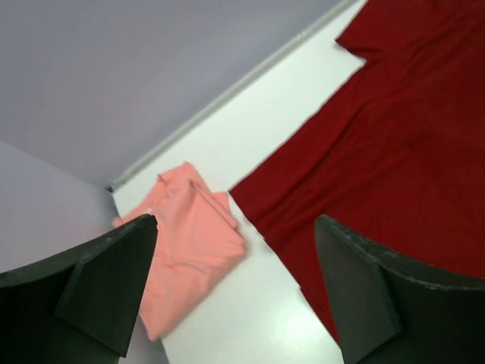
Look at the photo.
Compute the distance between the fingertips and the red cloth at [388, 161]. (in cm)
Around 42.8 cm

